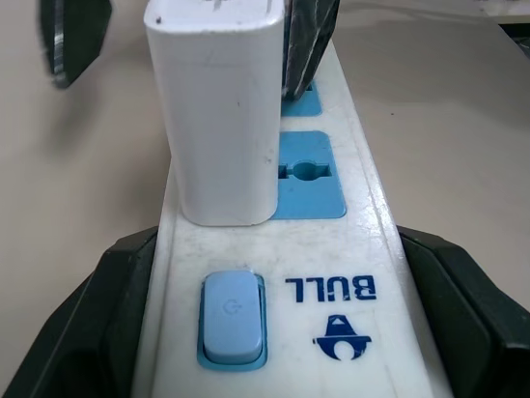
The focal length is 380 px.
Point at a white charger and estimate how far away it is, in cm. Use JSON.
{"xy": [214, 29], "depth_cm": 5.9}
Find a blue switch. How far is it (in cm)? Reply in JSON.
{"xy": [232, 301], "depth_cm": 7.3}
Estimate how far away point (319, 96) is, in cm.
11.6
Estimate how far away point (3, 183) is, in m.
0.146
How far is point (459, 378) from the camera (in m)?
0.065
